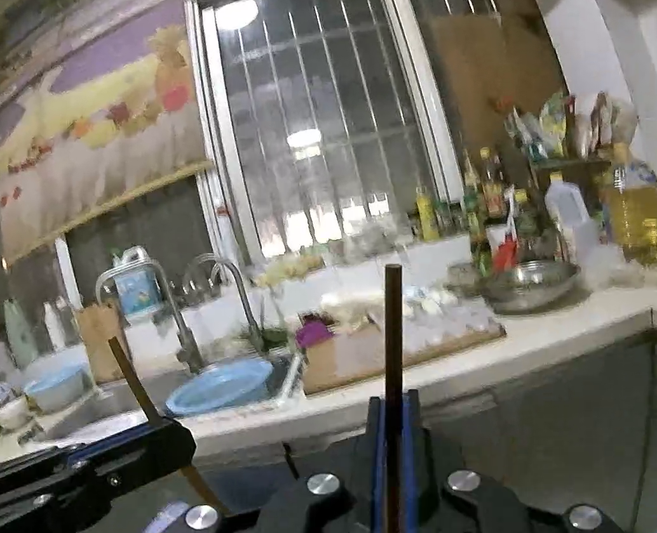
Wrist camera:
I need the actual distance from point column 635, row 309 to point column 556, row 21, not the on-screen one. In inches, please. A rough figure will do. Leave out the unit. -> 39
quick q: point column 556, row 21 farther from cam than point column 374, row 490? -> Yes.
As seen in the photo, which lies farther from the camera: point column 127, row 238 or point column 612, row 341? -> point column 127, row 238
Is the distance from the camera to point column 635, row 309 greater than the distance to point column 101, row 303? -> No.
What depth does the camera see point column 263, row 328 at? In inches, please. A rough figure will do. Leave out the unit. -> 42
Point column 612, row 341 is how far from point column 263, row 328? In inches, please. A rough figure will do. Leave out the unit. -> 34
